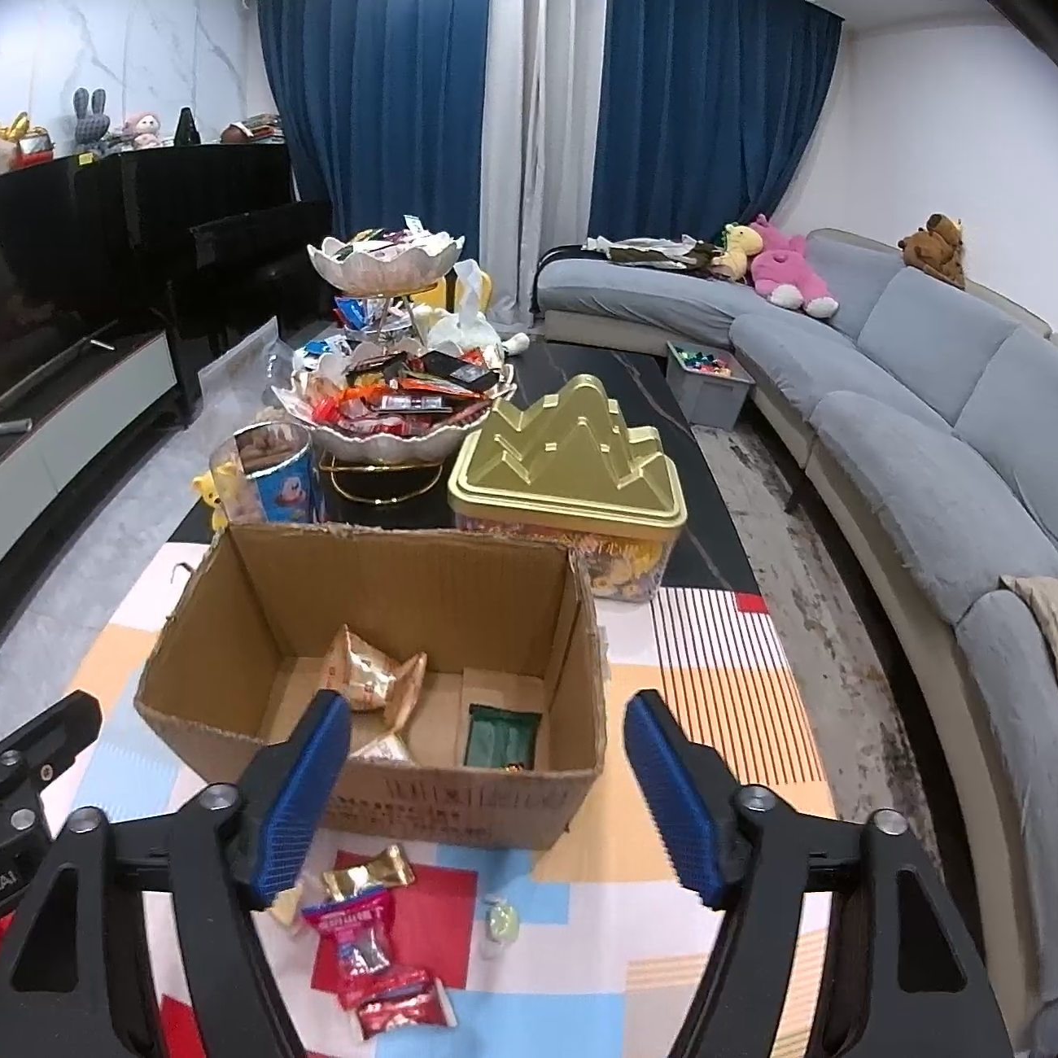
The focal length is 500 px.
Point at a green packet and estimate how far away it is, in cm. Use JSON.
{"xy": [500, 740], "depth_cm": 33.6}
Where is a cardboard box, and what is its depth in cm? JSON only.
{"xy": [500, 615], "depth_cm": 34.3}
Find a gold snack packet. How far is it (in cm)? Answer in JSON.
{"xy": [391, 868], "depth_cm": 27.9}
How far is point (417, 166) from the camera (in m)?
1.847
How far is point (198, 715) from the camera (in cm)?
26.2
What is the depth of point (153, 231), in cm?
121.6
